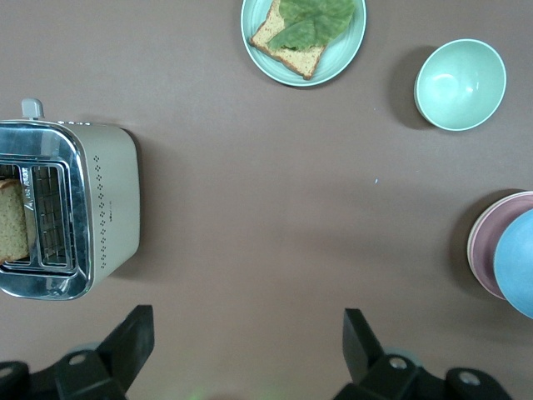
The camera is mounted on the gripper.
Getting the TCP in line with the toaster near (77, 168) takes 9 inches to the left and 3 inches up.
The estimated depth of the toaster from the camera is 16 inches.
